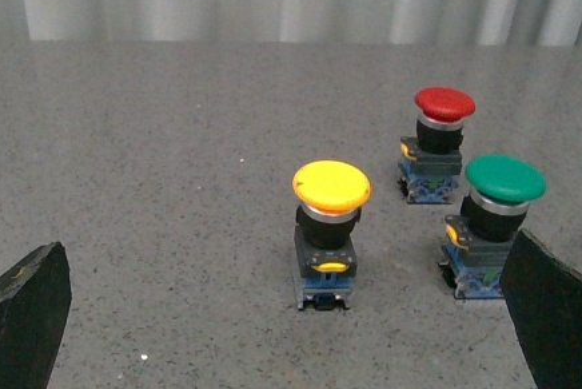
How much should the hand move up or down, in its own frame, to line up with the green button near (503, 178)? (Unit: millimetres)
You'd move 82 mm down.
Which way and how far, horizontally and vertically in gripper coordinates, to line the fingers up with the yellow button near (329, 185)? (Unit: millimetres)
Move 41 mm right and 81 mm down.
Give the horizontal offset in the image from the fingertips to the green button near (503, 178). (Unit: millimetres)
Estimate: 132 mm right.
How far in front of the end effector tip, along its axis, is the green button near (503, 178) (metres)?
About 0.148 m along the axis.
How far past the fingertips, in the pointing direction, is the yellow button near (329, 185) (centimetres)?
Approx. 14.1 cm.
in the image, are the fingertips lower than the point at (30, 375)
No.
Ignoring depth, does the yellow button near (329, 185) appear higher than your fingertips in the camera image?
Yes.
